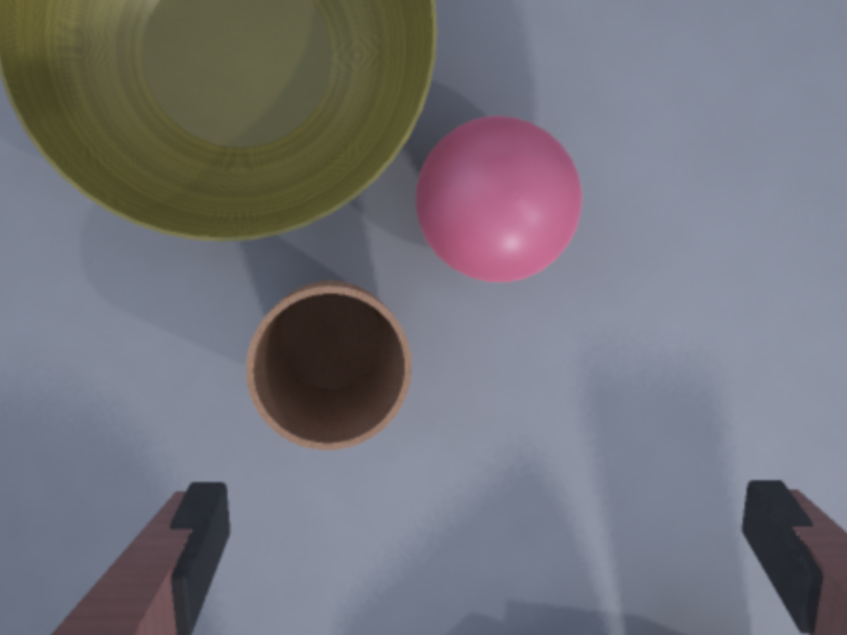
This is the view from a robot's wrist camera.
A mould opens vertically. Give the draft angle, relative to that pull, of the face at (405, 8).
30°
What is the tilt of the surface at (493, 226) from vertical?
66°
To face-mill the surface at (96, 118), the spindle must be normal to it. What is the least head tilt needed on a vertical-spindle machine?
46°
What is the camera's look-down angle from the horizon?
81°
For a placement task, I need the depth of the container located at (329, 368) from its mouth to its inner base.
0.08 m
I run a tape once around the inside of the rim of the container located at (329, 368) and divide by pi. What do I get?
0.05 m
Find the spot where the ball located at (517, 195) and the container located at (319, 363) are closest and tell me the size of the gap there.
0.03 m
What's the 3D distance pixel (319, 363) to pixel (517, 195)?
0.12 m
